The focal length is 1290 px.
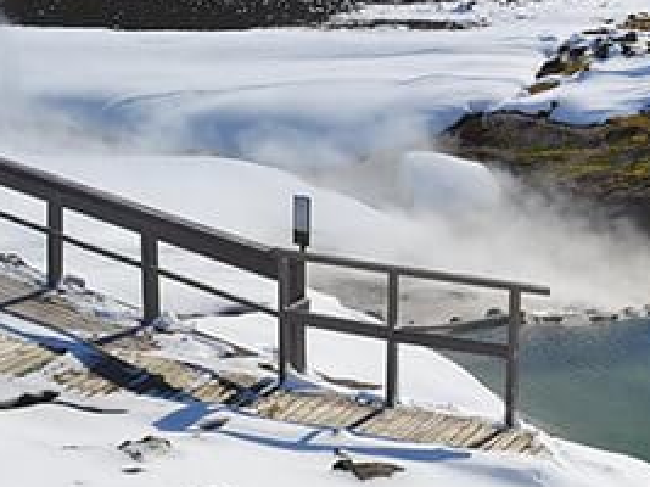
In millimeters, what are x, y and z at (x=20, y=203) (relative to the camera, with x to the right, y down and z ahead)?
(-4011, -525, 18031)

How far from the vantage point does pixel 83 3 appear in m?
43.0

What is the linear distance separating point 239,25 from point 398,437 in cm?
3025

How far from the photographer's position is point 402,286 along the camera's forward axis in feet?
54.7

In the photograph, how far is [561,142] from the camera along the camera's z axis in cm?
2336

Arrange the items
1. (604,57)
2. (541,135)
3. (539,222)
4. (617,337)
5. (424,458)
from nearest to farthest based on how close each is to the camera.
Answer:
(424,458), (617,337), (539,222), (541,135), (604,57)

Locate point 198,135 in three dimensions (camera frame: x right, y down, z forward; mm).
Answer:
(-2372, -2059, 25351)

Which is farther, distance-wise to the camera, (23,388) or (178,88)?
(178,88)

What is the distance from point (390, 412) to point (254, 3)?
113 feet

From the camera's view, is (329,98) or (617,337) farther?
(329,98)

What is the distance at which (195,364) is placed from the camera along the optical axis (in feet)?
32.3

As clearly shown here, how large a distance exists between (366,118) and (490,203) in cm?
505

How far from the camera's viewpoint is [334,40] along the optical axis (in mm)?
32437

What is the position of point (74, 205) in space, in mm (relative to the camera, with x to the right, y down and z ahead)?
(-1932, -289, 10490)

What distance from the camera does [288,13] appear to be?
39.9 metres

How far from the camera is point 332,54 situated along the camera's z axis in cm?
3091

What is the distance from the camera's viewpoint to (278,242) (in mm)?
18079

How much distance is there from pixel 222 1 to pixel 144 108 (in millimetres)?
17338

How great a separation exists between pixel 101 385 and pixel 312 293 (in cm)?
647

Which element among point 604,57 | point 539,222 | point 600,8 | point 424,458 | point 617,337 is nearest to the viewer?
point 424,458

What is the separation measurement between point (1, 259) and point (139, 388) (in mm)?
3041

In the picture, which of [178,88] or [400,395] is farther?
[178,88]

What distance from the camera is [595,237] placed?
19047mm
